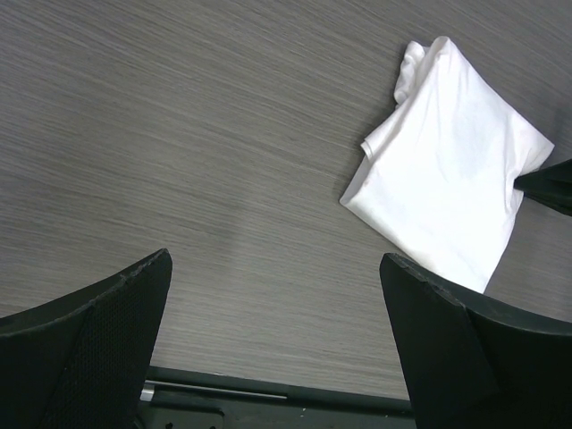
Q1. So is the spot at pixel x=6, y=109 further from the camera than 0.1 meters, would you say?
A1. Yes.

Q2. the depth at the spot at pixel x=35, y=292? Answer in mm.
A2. 287 millimeters.

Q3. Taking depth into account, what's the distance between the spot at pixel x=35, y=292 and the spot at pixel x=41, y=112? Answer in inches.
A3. 5.9 inches.

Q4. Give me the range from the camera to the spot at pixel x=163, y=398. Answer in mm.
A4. 319 millimeters.

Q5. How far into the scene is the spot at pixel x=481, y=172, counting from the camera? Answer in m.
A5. 0.416 meters.

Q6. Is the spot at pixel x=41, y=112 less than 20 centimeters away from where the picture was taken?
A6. No.

